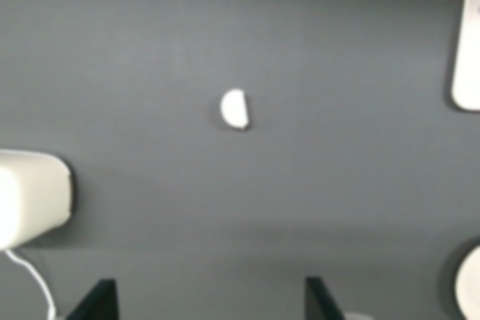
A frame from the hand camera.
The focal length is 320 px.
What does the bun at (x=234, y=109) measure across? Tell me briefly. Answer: Around 44 millimeters, I'd say.
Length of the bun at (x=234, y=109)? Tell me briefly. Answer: Best guess, 68 millimeters.
